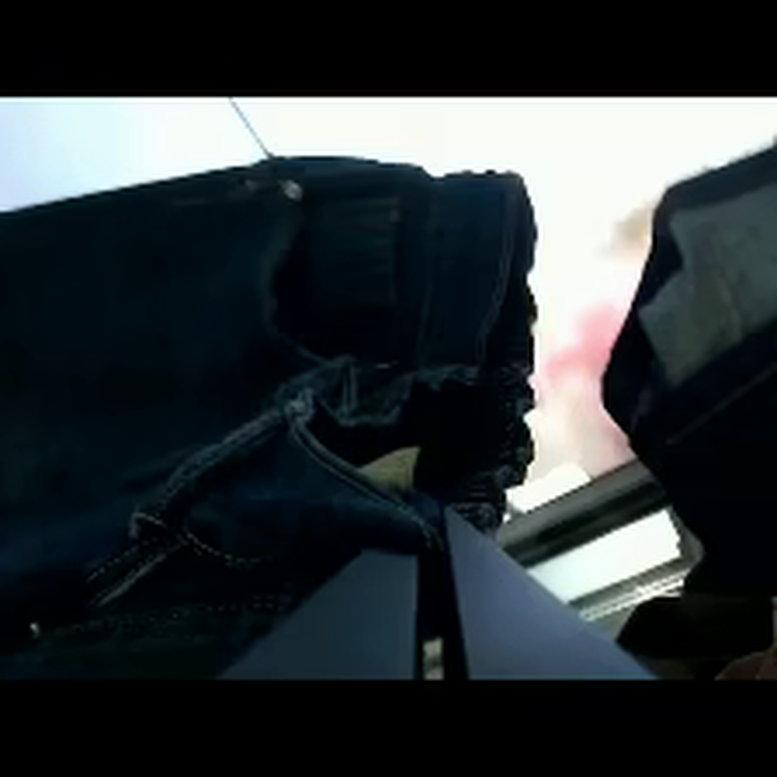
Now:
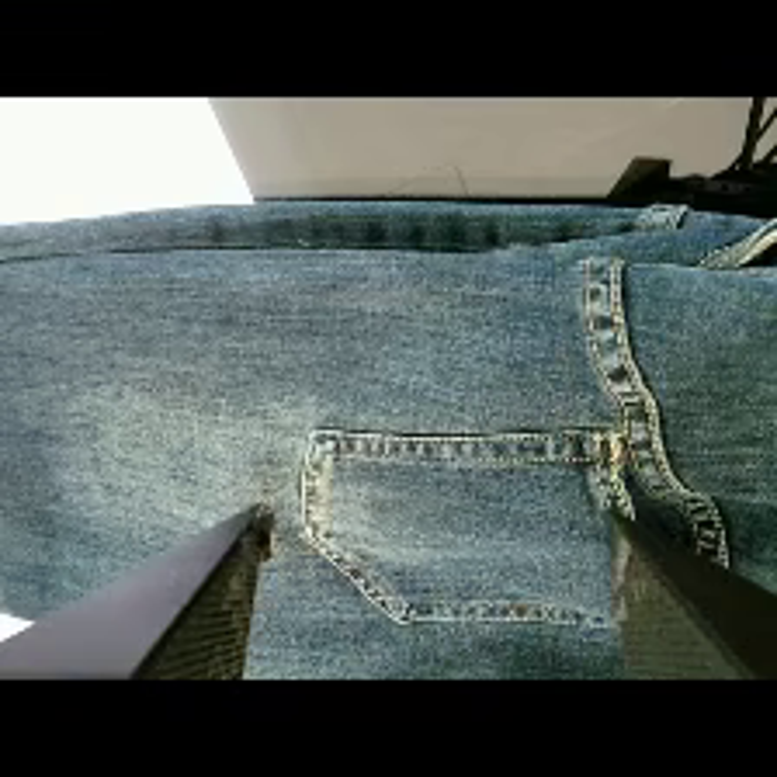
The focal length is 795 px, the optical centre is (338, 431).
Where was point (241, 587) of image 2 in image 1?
on the gripper
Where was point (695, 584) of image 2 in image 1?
on the gripper
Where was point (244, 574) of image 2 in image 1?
on the gripper
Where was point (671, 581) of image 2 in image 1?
on the gripper
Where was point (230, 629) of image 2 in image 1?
on the gripper
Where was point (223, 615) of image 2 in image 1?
on the gripper
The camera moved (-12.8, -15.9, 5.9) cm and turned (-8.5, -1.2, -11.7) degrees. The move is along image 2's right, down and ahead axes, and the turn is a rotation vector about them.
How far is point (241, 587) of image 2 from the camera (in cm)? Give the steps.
In image 1: it moves with the camera, so can't triangulate
Estimated depth ≈ 15.3 cm
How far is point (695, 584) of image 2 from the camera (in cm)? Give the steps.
In image 1: it moves with the camera, so can't triangulate
Estimated depth ≈ 12.1 cm
